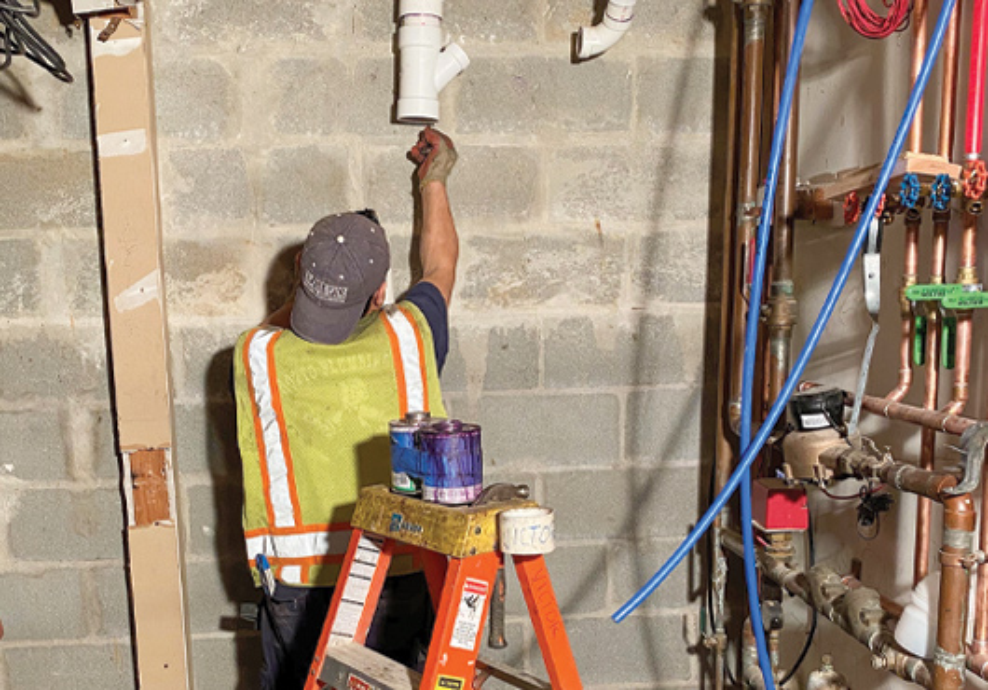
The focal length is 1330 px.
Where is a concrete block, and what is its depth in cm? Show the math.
Pixel: (545, 96)
Edges: (461, 97), (631, 96)
Size in pixels = √((631 − 461)² + (97 − 96)²) = 170 px
Actual size ≈ 37.7 cm
Depth = focal length × actual size ÷ size in pixels = 1330 × 37.7 ÷ 170 = 294.9 cm
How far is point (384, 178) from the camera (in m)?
2.953
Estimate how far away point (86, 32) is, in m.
2.831
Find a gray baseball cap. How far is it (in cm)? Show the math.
Pixel: (338, 276)
Edges: (314, 342), (362, 215)
Size in pixels = √((362 − 314)² + (342 − 215)²) = 136 px
Actual size ≈ 26.7 cm
Depth = focal length × actual size ÷ size in pixels = 1330 × 26.7 ÷ 136 = 261.1 cm
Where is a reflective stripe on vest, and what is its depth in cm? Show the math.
Pixel: (271, 431)
Edges: (258, 331), (284, 526)
Size in pixels = √((284 − 258)² + (526 − 331)²) = 197 px
Actual size ≈ 39.3 cm
Depth = focal length × actual size ÷ size in pixels = 1330 × 39.3 ÷ 197 = 265.3 cm
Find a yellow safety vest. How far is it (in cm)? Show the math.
Pixel: (323, 433)
Edges: (256, 579), (390, 306)
Size in pixels = √((390 − 256)² + (579 − 306)²) = 304 px
Actual size ≈ 60.2 cm
Depth = focal length × actual size ÷ size in pixels = 1330 × 60.2 ÷ 304 = 263.4 cm
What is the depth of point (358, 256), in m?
2.623
